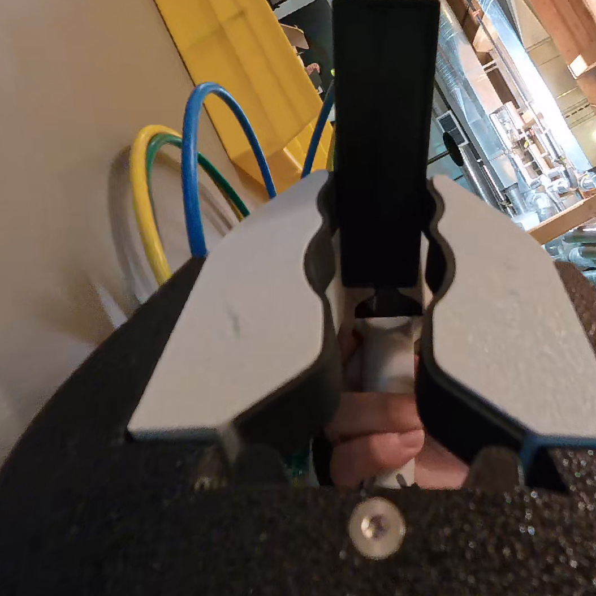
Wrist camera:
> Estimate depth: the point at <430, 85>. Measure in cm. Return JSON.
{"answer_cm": 9.9}
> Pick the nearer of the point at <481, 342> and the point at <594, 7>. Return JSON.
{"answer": "point at <481, 342>"}
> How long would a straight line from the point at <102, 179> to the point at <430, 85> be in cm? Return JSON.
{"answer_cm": 15.5}
